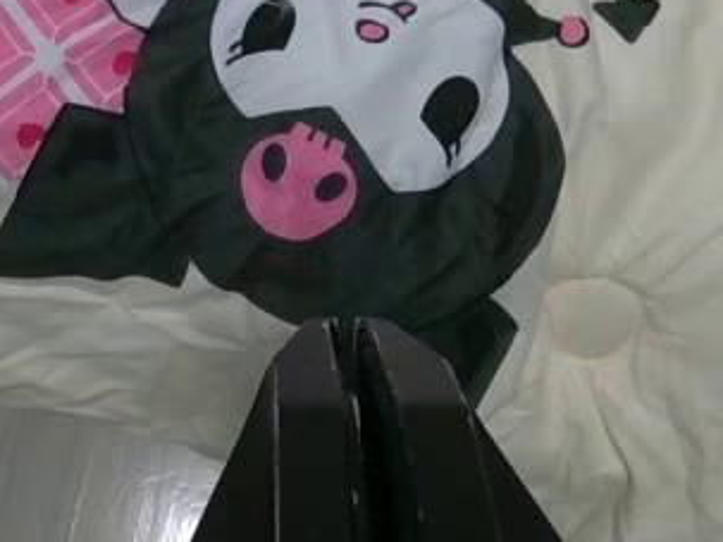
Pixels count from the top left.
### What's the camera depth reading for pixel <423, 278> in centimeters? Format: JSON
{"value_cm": 32.7}

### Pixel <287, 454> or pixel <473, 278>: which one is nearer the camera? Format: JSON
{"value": "pixel <287, 454>"}

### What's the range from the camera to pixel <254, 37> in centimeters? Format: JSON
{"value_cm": 30.4}

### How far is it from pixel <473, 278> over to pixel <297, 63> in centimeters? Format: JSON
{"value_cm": 9.2}

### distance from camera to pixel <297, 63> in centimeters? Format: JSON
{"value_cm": 30.6}

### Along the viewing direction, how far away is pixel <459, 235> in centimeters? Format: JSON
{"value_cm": 32.4}

